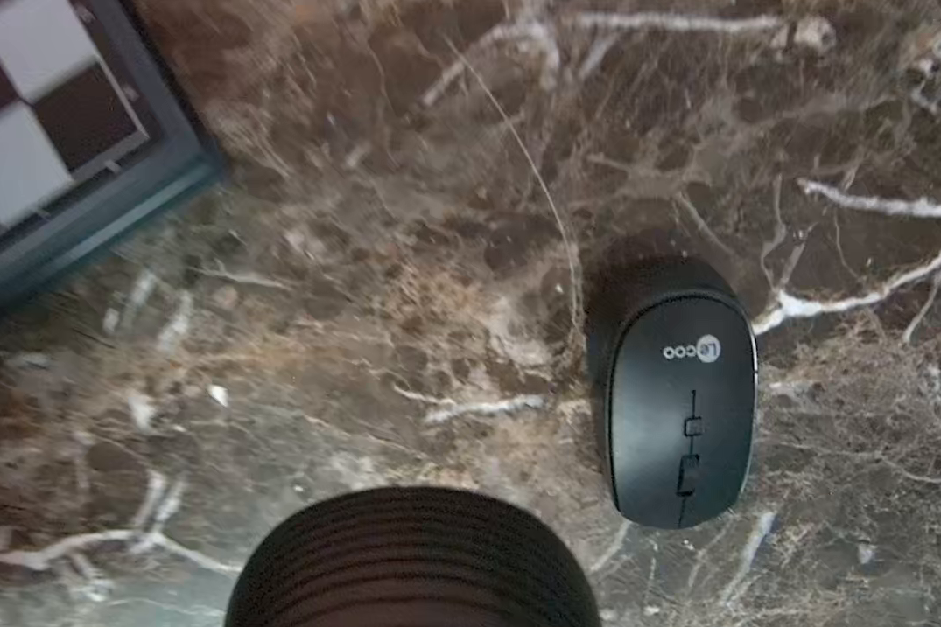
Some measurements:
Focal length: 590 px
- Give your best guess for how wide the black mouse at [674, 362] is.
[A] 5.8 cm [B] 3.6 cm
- [A]
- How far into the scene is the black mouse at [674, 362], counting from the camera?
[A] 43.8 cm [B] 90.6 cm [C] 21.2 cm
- [C]
